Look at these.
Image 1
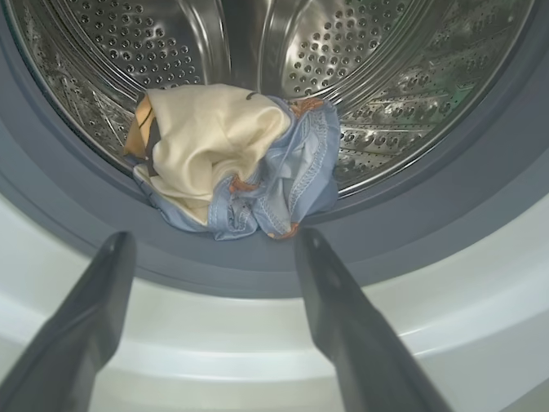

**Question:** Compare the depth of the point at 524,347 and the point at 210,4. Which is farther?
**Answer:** point at 210,4

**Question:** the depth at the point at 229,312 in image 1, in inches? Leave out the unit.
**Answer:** 10.5

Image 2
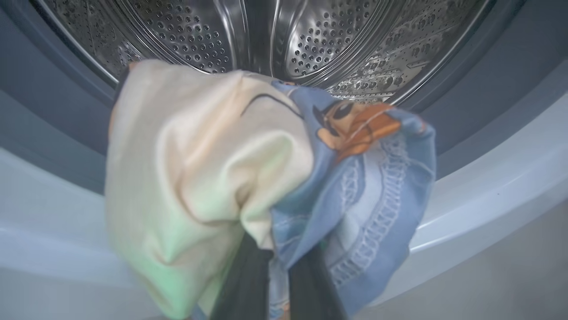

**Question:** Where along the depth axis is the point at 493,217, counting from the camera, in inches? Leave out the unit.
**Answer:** 6.8

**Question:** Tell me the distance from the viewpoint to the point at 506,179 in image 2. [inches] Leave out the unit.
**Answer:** 6.2

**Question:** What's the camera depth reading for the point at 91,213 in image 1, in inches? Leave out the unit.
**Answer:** 7.7

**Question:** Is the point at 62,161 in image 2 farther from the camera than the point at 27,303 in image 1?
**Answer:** no

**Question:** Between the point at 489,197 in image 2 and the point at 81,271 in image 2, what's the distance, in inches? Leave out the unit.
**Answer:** 11.8

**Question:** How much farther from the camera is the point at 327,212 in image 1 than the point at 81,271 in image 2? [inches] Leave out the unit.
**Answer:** 5.6

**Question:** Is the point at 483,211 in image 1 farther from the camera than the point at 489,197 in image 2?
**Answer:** yes

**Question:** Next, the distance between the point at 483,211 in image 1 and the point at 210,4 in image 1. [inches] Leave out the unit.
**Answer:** 14.2

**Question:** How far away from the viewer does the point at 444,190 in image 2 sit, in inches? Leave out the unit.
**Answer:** 6.3

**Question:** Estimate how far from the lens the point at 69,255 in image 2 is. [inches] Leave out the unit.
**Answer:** 4.9

